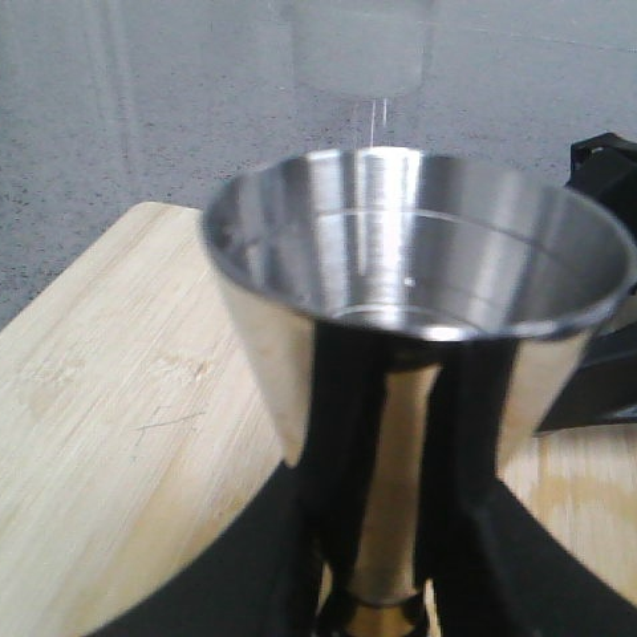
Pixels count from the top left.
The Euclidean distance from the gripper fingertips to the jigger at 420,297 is 0.04 meters.
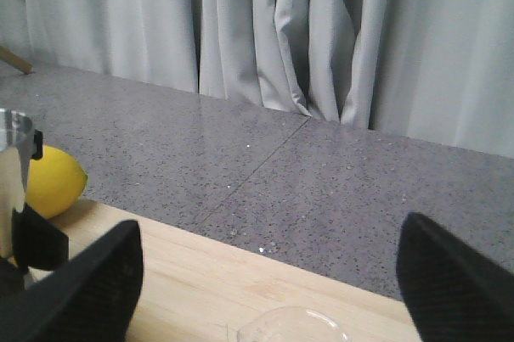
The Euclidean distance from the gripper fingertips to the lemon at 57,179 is 0.26 meters.
